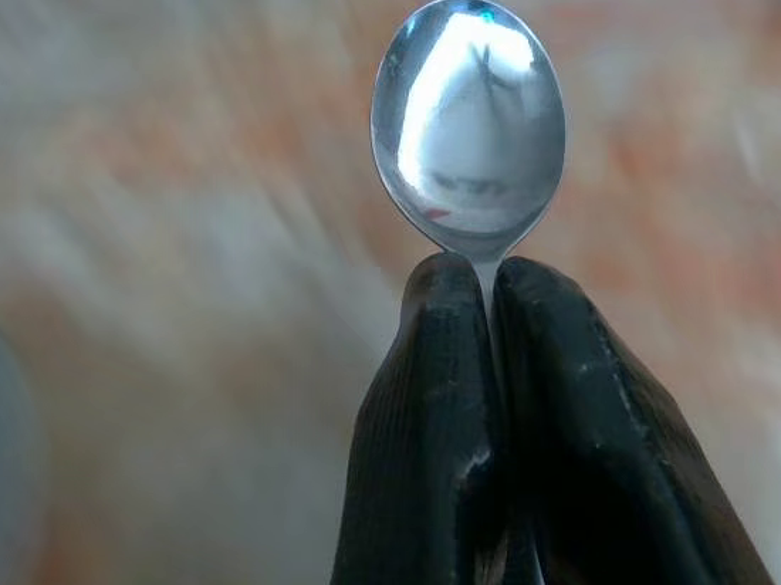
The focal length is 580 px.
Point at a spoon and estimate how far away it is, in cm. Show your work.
Pixel: (467, 128)
Edge pixels: (413, 224), (525, 24)
Span in the image = sqrt((525 - 413)^2 + (224 - 24)^2) = 229 px
Real span: about 5.0 cm
Depth = focal length * real span / span in the image = 580 * 5.0 / 229 = 12.7 cm
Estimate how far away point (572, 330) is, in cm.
6.9
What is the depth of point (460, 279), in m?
0.08
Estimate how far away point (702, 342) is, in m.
0.16
